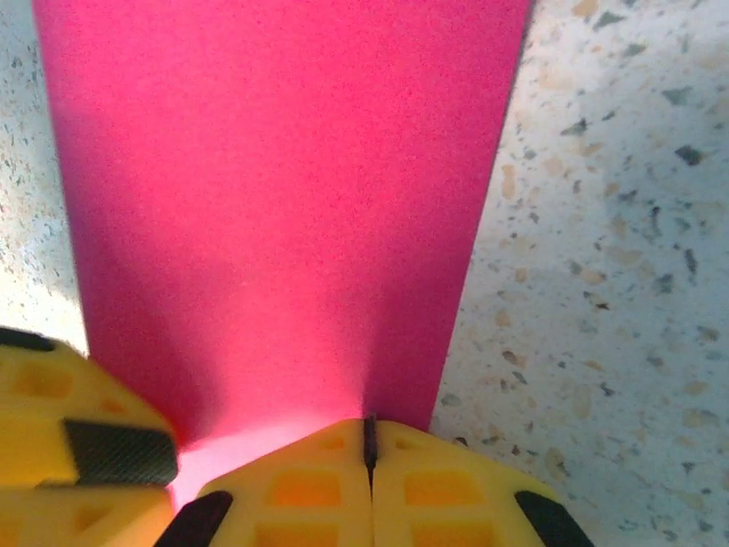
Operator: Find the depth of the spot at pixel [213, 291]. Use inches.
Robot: Roughly 3.9 inches.
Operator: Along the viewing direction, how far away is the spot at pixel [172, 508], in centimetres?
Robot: Roughly 8.4 centimetres.
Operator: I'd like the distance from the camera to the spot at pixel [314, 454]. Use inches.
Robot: Roughly 2.9 inches.
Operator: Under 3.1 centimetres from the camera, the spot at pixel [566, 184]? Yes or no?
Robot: No.
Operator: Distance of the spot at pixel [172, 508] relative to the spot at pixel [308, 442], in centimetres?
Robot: Roughly 3.1 centimetres.
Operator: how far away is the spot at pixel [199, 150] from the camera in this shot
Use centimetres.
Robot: Roughly 9.0 centimetres.
